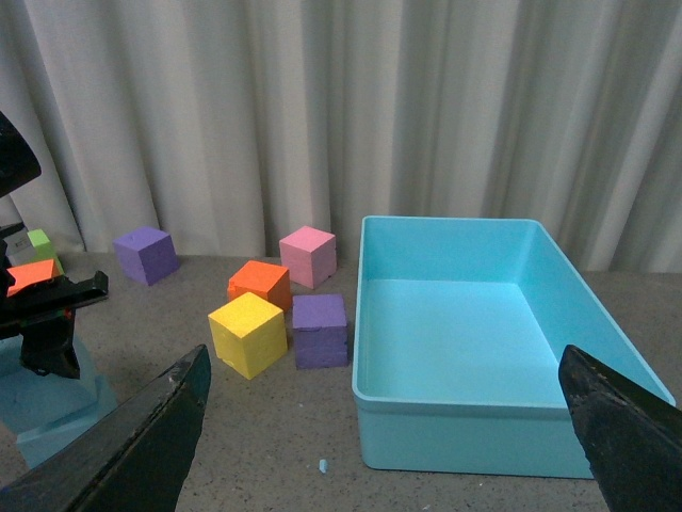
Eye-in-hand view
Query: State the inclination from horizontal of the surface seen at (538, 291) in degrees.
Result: 87 degrees
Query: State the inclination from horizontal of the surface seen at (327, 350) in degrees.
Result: 87 degrees
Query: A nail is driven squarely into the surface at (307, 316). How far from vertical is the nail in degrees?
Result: 2 degrees
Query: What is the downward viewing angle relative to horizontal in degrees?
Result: 28 degrees
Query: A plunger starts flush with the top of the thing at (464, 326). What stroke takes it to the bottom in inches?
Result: 3.8 inches
